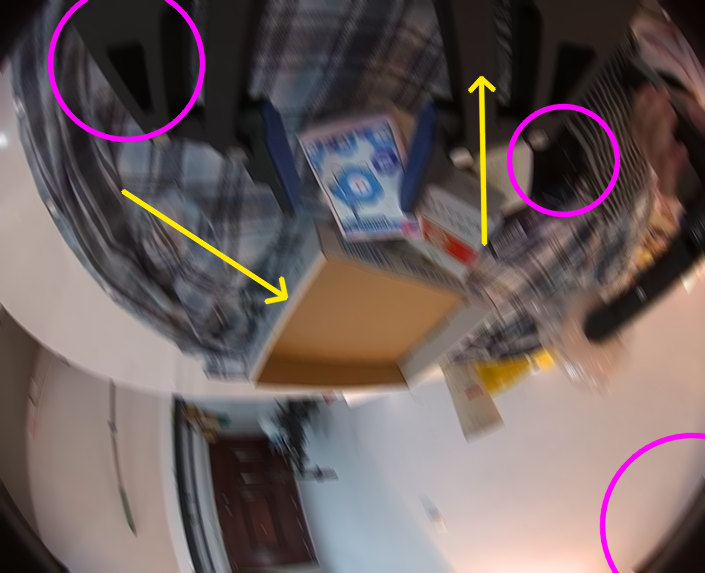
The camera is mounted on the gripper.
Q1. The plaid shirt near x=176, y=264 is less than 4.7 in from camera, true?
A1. No

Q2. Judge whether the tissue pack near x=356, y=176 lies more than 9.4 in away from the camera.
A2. No

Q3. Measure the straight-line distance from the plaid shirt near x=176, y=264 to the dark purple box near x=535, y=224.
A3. Roughly 11.2 in

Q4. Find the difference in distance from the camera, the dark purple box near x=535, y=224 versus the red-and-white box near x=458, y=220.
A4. Roughly 1.7 in

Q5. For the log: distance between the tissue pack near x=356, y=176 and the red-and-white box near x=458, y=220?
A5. Roughly 2.4 in

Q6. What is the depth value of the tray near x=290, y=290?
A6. Roughly 7.6 in

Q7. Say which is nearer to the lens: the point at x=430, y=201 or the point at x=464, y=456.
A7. The point at x=430, y=201

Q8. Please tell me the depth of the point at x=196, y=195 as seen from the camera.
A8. Roughly 5.6 in

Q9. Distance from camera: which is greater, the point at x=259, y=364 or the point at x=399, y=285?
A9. The point at x=399, y=285

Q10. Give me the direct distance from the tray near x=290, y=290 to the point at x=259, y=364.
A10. Roughly 3.6 in

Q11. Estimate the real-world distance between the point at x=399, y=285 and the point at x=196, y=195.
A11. Roughly 7.9 in

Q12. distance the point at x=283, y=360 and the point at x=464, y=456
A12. Roughly 41.0 in

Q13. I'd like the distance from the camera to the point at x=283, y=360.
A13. Roughly 11.9 in

